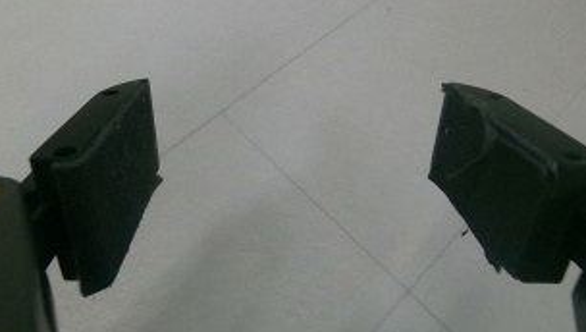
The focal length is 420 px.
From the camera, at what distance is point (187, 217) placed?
0.141 m

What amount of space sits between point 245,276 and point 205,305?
0.015 m

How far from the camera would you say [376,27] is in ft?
0.611

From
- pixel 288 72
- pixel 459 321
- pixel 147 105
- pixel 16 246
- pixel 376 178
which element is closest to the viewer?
pixel 16 246

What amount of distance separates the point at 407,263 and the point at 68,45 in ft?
0.531

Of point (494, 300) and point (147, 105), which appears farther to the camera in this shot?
point (494, 300)

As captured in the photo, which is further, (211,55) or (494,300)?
(211,55)

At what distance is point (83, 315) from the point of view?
0.124 m

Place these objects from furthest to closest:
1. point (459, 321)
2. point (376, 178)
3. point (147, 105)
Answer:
point (376, 178), point (459, 321), point (147, 105)

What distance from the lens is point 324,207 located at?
14.6cm

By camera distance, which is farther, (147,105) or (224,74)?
(224,74)

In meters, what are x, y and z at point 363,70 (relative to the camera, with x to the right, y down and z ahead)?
(0.029, -0.040, 0.175)

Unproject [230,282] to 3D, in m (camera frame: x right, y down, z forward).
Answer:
(-0.020, 0.037, 0.132)

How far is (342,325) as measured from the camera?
0.129 meters

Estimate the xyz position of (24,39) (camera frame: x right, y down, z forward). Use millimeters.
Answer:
(-118, -55, 173)

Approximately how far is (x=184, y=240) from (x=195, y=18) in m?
0.103

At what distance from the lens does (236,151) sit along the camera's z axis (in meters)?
0.154

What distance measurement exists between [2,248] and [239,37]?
0.140 meters

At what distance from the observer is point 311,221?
143 mm

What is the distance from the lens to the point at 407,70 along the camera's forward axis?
176 millimetres

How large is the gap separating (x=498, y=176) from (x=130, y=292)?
0.108 m

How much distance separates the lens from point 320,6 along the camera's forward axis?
0.626 feet

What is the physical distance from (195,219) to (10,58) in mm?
111
